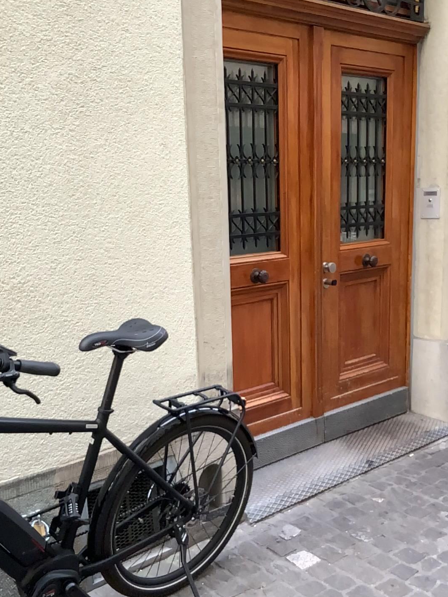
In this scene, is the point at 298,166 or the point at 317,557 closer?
the point at 317,557

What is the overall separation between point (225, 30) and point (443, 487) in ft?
7.57

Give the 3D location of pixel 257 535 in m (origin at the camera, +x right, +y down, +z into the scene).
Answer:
(0.14, 0.99, 2.78)

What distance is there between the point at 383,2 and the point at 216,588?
294 centimetres

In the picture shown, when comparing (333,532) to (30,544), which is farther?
(333,532)

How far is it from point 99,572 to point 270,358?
152 cm

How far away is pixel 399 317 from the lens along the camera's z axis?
4.01m

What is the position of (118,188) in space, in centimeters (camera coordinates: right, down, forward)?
(-37, -38, 237)

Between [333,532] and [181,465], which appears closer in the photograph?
[181,465]

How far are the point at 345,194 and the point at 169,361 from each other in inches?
61.5

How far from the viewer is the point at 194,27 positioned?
2.52 metres

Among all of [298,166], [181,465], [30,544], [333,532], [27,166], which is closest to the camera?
[30,544]

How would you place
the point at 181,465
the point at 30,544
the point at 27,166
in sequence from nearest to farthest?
1. the point at 30,544
2. the point at 27,166
3. the point at 181,465

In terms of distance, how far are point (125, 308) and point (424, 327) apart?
214 cm

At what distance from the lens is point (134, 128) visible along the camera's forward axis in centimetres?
239

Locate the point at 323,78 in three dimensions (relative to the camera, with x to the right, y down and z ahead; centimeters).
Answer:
(49, -107, 337)

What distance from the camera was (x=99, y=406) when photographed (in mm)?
2113

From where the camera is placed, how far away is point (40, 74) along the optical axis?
7.05 feet

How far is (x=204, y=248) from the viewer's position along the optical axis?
2.66 m

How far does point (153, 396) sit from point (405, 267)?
201 cm

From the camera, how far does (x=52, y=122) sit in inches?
86.3

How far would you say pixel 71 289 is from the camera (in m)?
2.29

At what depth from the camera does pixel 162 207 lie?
2503 millimetres
